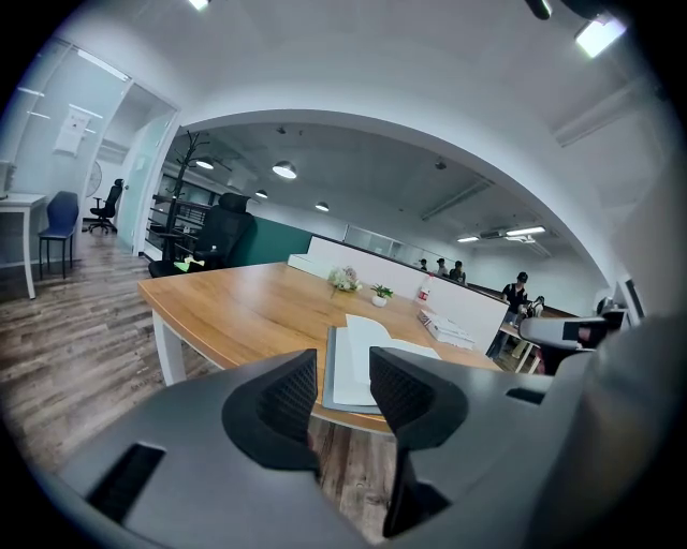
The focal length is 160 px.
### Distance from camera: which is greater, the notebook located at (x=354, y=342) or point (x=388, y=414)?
My answer is the notebook located at (x=354, y=342).

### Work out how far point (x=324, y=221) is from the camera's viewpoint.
5.10 m.

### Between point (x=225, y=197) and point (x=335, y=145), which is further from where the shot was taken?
Point (x=335, y=145) is the more distant one.

